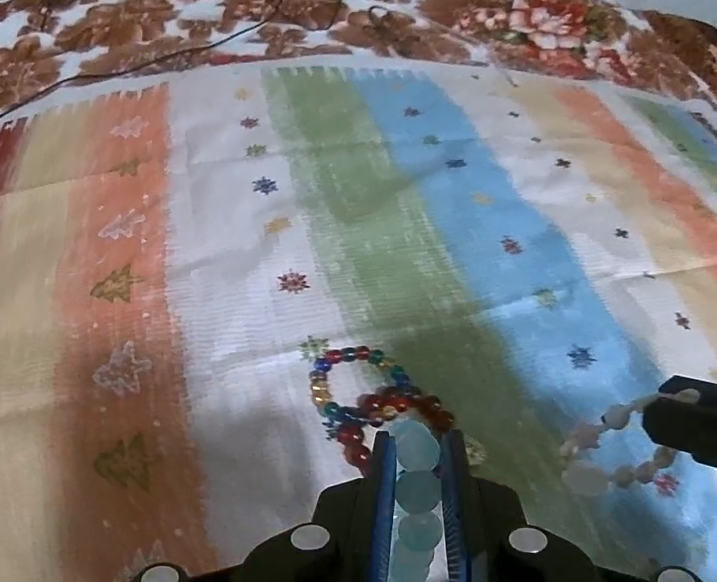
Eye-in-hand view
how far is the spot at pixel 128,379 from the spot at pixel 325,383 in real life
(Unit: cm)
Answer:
13.0 cm
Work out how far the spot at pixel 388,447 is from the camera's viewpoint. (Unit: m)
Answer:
0.113 m
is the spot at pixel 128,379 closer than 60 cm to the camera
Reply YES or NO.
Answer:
YES
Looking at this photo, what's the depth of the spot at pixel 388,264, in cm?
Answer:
37.9 cm
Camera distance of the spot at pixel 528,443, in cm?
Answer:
28.8 cm
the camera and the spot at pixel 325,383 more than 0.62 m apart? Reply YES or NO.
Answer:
NO
